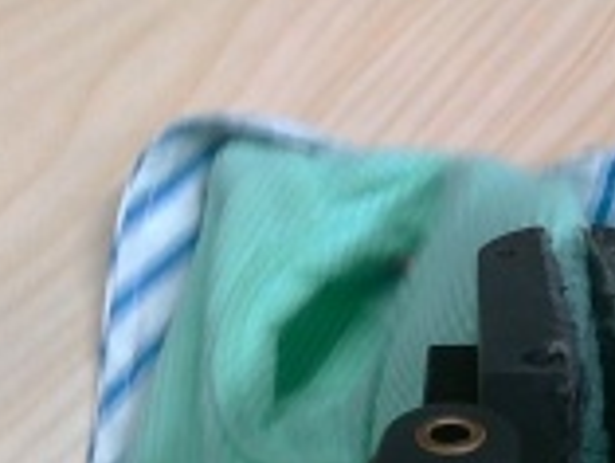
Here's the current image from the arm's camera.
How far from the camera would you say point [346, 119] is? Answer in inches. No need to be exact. 10
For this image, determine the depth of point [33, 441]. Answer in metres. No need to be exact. 0.19
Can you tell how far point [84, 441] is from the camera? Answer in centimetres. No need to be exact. 19
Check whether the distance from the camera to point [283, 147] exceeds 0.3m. no
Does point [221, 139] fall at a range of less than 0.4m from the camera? yes
